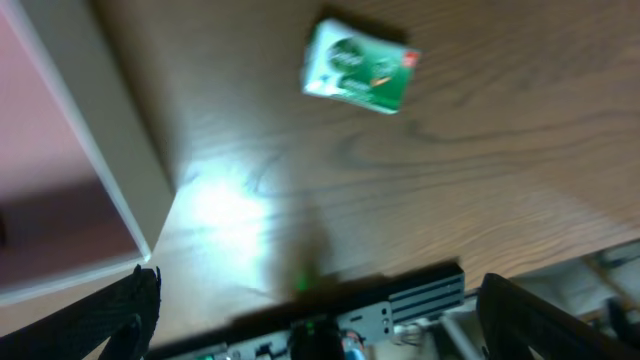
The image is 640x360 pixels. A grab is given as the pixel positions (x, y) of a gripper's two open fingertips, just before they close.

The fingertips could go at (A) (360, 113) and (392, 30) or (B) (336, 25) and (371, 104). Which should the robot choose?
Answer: A

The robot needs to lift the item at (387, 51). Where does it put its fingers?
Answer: [[342, 109], [369, 22]]

